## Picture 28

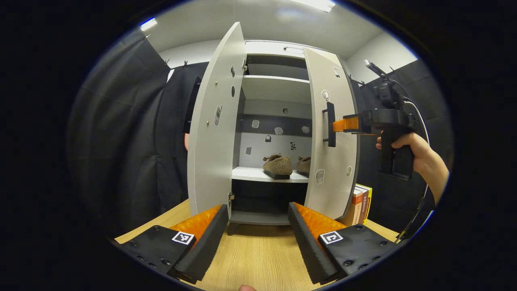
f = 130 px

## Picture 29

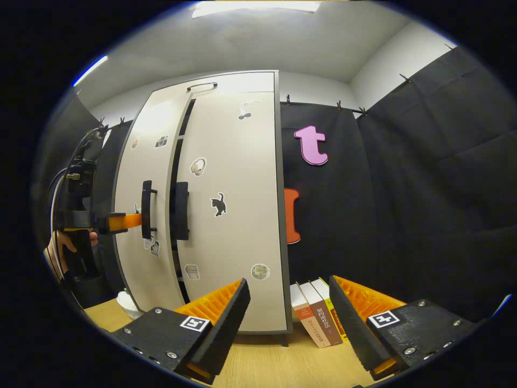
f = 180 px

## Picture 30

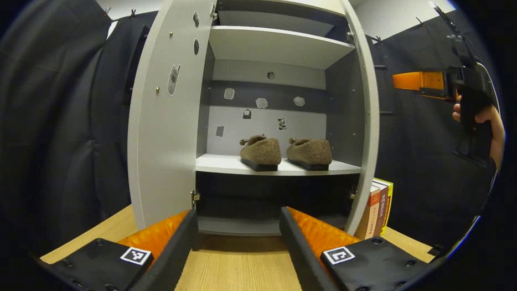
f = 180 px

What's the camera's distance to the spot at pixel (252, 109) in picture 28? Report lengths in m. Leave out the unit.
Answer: 0.717
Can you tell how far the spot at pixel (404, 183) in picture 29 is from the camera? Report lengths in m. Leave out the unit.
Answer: 0.599
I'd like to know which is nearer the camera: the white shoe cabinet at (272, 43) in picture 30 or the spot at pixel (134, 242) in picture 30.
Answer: spot at pixel (134, 242) in picture 30
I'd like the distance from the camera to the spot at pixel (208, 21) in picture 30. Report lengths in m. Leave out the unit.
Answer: 0.370
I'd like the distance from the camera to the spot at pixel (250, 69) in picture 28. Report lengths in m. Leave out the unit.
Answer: 0.626
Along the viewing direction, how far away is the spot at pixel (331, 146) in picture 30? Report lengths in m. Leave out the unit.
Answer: 0.691
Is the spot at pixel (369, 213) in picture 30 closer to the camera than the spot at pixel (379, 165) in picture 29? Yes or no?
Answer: yes
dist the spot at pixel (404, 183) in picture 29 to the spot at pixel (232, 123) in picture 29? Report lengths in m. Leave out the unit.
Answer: 0.796
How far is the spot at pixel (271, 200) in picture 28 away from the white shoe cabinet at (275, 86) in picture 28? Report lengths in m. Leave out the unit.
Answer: 0.711
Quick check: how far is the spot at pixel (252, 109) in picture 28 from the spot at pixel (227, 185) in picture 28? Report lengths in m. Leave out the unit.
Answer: 0.506
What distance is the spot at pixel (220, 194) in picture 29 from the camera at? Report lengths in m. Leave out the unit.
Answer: 0.389
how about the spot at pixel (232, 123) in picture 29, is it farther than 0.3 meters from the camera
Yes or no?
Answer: yes
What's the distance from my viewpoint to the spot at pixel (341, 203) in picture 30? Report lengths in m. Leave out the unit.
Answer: 0.585
